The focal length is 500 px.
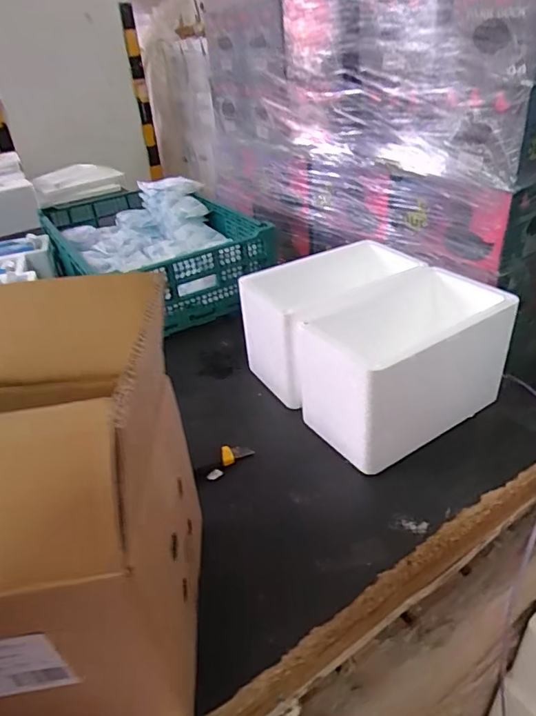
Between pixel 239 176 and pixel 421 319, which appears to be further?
pixel 239 176

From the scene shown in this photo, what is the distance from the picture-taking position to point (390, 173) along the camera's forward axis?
1.041 m

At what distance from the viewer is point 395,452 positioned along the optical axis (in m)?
0.695

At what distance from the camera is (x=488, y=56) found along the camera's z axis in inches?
33.61

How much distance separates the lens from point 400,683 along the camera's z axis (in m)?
0.618

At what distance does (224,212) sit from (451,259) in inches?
22.84

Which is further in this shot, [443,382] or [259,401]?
[259,401]

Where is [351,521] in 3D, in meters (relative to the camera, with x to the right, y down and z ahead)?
(0.105, 0.207, 0.635)

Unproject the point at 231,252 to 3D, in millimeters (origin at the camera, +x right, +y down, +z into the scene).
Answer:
(-77, -222, 1051)

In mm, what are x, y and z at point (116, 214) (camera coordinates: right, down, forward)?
(-437, -413, 1445)

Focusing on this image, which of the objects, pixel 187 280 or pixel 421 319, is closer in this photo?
pixel 421 319

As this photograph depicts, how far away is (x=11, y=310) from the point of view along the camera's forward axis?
54.5cm

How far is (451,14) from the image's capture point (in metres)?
0.841

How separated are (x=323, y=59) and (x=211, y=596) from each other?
1.105 metres

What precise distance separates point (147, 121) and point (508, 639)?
2.698 meters

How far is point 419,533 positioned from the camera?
0.608 m

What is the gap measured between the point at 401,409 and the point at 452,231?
0.504 m

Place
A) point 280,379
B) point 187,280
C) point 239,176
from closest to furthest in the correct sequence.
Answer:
point 280,379 → point 187,280 → point 239,176

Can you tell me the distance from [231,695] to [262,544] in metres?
0.176

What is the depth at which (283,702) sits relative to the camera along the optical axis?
49.5 cm

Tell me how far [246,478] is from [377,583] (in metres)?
0.233

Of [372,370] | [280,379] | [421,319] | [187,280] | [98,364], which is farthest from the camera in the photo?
[187,280]

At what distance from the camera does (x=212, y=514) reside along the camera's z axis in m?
0.666
